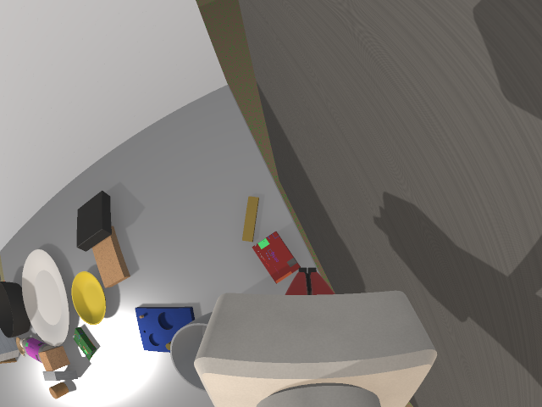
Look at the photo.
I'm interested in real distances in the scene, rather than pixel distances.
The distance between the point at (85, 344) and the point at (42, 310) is 19 centimetres.
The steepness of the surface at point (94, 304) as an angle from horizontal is 0 deg.
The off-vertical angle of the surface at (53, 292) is 90 deg.
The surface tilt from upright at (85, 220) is 72 deg.
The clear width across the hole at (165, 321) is 3 centimetres.
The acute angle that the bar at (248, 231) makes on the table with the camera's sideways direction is 82 deg.
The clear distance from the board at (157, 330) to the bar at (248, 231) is 15 centimetres.
